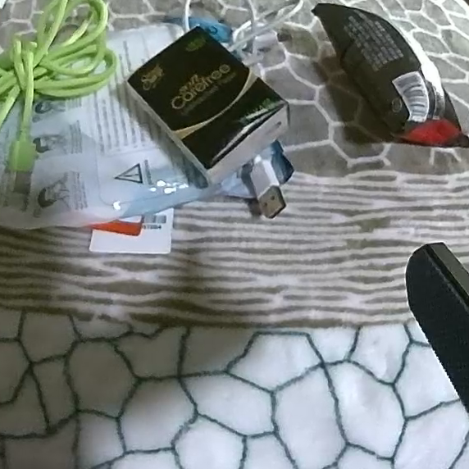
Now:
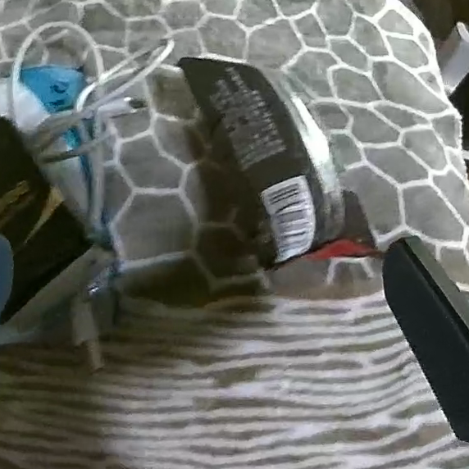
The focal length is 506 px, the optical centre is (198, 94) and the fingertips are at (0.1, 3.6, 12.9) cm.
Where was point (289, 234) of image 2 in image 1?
[414, 104]
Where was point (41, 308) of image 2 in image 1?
[235, 161]
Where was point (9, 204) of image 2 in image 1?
[215, 80]
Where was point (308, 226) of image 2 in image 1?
[425, 102]
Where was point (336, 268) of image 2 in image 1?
[435, 154]
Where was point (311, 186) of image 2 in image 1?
[424, 78]
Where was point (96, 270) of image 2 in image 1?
[277, 134]
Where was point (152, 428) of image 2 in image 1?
[318, 263]
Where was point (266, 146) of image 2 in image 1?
[390, 54]
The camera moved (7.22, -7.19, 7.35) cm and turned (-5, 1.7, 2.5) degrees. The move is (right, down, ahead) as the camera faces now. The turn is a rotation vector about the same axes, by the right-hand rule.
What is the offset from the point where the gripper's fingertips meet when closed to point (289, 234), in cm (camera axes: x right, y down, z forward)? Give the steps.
In image 1: (414, 104)
Lens distortion: large, but it has little effect on this depth
Corrected for the turn = (414, 104) rotated by (5, -1.7, -2.5) degrees = (396, 51)
Disparity in y = 51 - 234 = -183 px
Pixels from centre = 51 - 94 = -43 px
Depth = (focal length * move down - pixels from centre * move ahead) / disparity = (506 * (-7.19) - (-43) * 7.35) / (-183) = (-3638.14 - (-316.05)) / (-183) = -3322.09 / (-183) = 18.2 cm
Right of the camera ~ 3.4 cm
Down from the camera ~ 5.2 cm
Offset = (right, down, depth) - fingertips = (3.4, 5.2, 18.2) - (0.1, 3.6, 12.9) = (3.3, 1.6, 5.3) cm
Would the fingertips close on that exact spot? no
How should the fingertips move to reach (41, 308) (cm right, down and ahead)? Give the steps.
In image 1: (235, 161)
Lens distortion: too large to triangulate
Depth ~ 17.6 cm
Right of the camera ~ -6.1 cm
Down from the camera ~ 8.3 cm
Offset = (right, down, depth) - fingertips = (-6.1, 8.3, 17.6) - (0.1, 3.6, 12.9) = (-6.2, 4.7, 4.7) cm
Would the fingertips close on that exact spot? no
